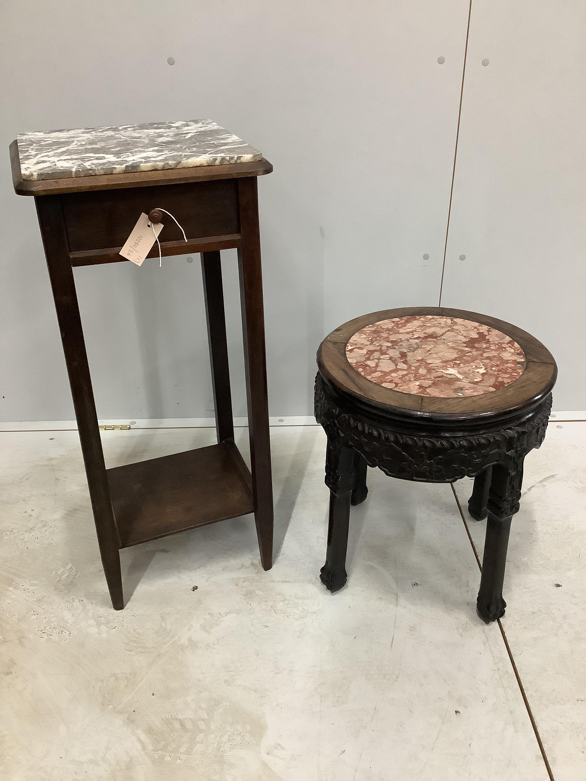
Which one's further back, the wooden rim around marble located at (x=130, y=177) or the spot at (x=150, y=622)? The spot at (x=150, y=622).
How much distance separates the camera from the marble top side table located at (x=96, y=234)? Roughly 1.29 m.
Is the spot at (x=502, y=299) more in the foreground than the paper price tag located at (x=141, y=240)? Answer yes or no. No.
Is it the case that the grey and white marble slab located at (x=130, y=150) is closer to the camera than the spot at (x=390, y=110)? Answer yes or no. Yes.
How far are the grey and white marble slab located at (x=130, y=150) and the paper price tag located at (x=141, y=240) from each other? Roughly 0.14 m.
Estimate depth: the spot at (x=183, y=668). Roughly 1.45 m.
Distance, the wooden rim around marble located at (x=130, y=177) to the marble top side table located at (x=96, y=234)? Roughly 0.10 m.
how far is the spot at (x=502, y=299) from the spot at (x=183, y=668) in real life Roughly 1.02 m.
